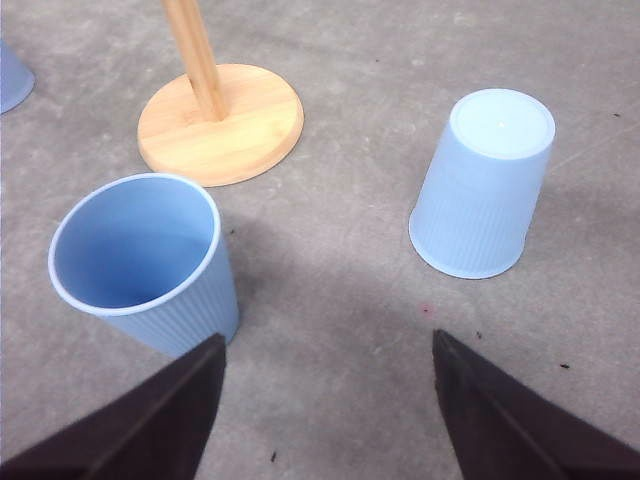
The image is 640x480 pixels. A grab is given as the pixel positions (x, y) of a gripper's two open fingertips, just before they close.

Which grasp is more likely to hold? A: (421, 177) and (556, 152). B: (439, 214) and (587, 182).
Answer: A

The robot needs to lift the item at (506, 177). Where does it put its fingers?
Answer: [[418, 152], [561, 189]]

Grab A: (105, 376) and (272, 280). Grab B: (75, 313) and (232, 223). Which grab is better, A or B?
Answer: B

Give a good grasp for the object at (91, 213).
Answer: [[75, 312], [225, 214]]

